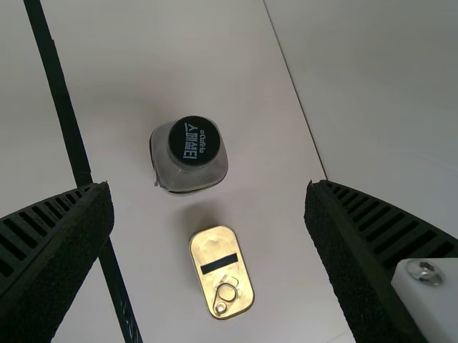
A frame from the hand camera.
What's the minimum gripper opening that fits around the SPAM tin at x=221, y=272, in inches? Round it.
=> 2 inches
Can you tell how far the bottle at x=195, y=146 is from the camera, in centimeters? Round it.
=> 21 centimeters
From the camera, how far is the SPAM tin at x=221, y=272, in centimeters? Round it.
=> 32 centimeters
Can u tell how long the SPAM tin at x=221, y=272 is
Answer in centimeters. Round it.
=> 10 centimeters
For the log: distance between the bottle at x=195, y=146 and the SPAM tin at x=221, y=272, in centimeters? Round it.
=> 17 centimeters
